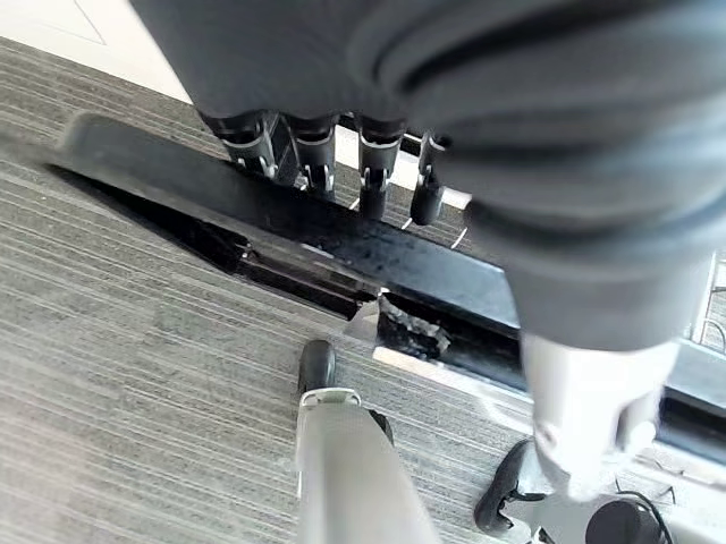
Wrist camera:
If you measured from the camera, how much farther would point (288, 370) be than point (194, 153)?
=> 22.2 inches
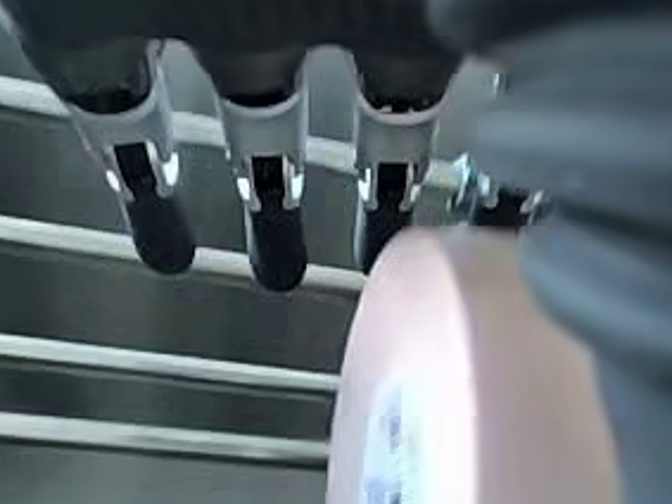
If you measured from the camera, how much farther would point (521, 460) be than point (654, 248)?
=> 0.8 inches
